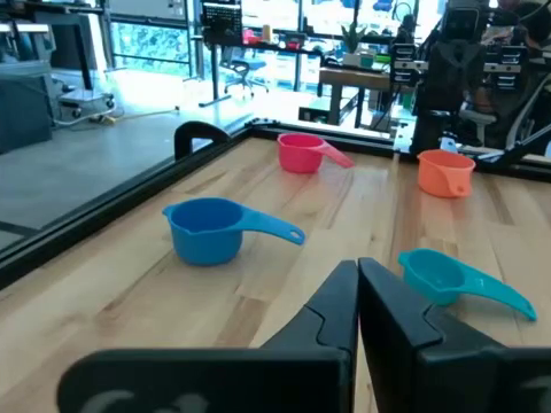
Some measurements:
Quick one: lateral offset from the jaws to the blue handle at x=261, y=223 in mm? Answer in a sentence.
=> To line the gripper up with the blue handle at x=261, y=223, it needs to move 72 millimeters to the left.
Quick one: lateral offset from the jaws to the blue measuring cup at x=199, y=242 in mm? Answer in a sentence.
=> To line the gripper up with the blue measuring cup at x=199, y=242, it needs to move 129 millimeters to the left.
